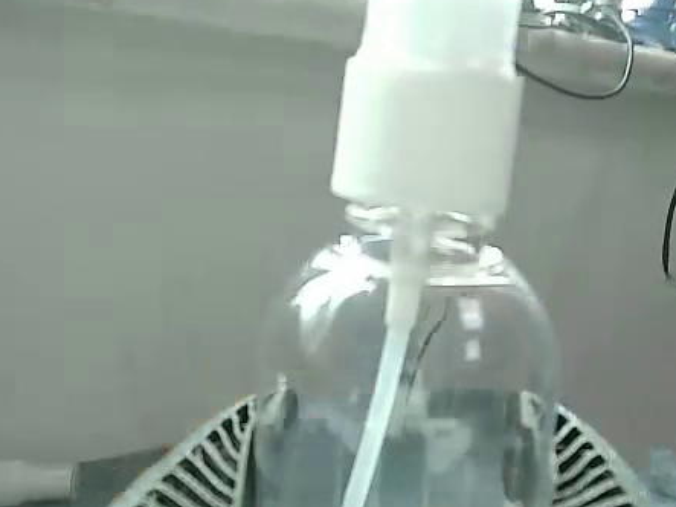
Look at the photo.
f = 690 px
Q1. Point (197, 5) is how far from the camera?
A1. 35.5 cm.

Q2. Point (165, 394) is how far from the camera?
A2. 41.3 cm.

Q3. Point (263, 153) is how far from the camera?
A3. 41.0 cm.

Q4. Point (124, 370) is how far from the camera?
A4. 39.8 cm.

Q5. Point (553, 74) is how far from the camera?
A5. 47.9 cm.

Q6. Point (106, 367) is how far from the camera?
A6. 39.3 cm.

